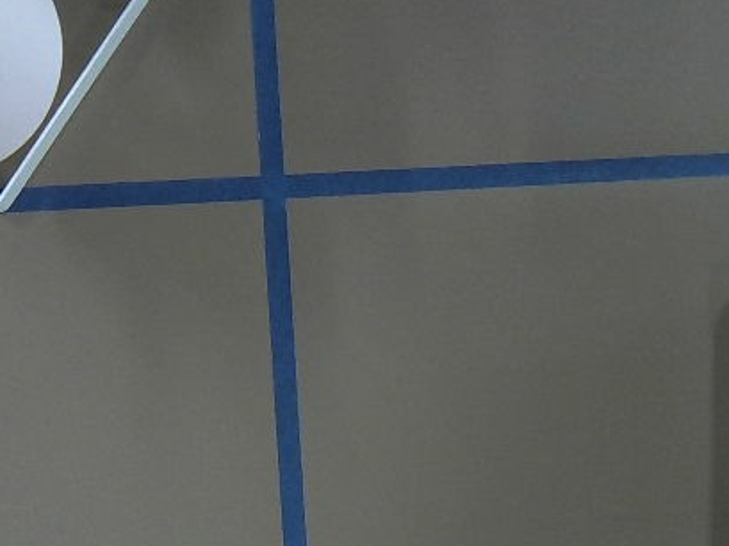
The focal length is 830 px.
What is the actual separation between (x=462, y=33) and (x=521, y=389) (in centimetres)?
15.3

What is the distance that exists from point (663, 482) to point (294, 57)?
243 mm

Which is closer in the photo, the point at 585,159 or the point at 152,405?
the point at 152,405

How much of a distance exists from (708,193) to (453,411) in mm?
146

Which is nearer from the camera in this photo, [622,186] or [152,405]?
[152,405]

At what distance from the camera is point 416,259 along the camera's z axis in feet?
1.165

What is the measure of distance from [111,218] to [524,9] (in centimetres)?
19.4

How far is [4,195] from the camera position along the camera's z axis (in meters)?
0.323

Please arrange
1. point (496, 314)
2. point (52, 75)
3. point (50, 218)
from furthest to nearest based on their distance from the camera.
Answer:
point (496, 314) > point (50, 218) > point (52, 75)

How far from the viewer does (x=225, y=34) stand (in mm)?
346

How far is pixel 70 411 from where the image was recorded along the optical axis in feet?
1.104

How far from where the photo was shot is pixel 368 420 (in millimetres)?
352

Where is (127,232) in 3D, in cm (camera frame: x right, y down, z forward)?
(-9.8, -1.7, 34.0)

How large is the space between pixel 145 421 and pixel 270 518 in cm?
6.7

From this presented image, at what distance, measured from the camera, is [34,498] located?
334mm

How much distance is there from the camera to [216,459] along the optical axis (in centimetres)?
34.4

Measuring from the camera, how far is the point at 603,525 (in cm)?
36.4

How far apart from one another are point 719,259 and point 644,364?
0.056m

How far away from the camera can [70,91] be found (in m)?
0.330

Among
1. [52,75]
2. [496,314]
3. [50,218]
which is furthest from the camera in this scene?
[496,314]

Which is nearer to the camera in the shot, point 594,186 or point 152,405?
point 152,405

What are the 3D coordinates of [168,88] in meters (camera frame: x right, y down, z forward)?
(-0.080, -0.075, 0.343)

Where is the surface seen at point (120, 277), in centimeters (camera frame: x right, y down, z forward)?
(-10.1, 0.2, 34.0)
